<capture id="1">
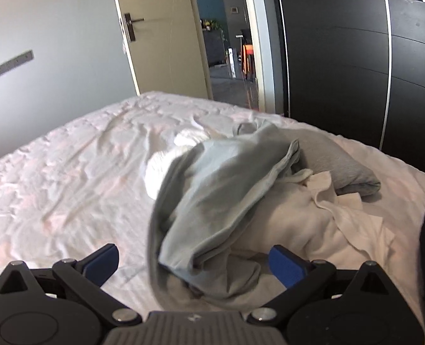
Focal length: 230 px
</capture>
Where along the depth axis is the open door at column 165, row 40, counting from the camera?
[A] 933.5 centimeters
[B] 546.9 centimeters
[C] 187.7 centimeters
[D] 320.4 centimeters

[C] 187.7 centimeters

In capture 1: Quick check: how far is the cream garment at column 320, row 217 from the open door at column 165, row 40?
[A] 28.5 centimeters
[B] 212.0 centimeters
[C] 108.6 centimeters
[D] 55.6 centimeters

[B] 212.0 centimeters

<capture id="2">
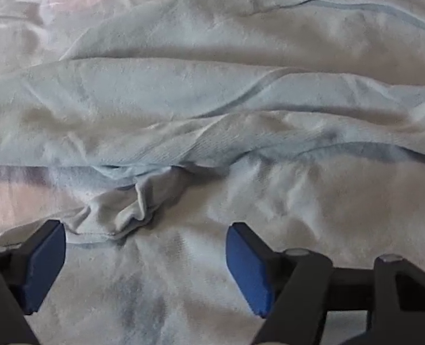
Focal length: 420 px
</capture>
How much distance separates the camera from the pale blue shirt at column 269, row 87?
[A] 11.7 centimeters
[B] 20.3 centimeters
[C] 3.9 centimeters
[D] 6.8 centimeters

[B] 20.3 centimeters

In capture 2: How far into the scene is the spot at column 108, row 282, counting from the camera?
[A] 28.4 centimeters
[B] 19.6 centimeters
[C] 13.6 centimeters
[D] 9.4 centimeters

[B] 19.6 centimeters

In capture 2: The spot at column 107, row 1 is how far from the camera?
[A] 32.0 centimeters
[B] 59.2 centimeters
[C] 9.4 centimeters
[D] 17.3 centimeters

[A] 32.0 centimeters

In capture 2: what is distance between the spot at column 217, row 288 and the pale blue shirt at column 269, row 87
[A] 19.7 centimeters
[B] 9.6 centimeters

[B] 9.6 centimeters

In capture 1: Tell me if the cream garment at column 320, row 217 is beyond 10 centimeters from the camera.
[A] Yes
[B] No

[A] Yes

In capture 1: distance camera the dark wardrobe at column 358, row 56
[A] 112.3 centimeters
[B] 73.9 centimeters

[A] 112.3 centimeters

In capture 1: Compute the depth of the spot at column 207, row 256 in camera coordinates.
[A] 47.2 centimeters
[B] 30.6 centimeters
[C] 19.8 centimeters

[C] 19.8 centimeters

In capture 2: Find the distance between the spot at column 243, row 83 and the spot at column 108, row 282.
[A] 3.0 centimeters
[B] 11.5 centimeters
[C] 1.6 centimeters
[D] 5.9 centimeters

[B] 11.5 centimeters

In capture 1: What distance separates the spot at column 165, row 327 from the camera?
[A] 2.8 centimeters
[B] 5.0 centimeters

[B] 5.0 centimeters

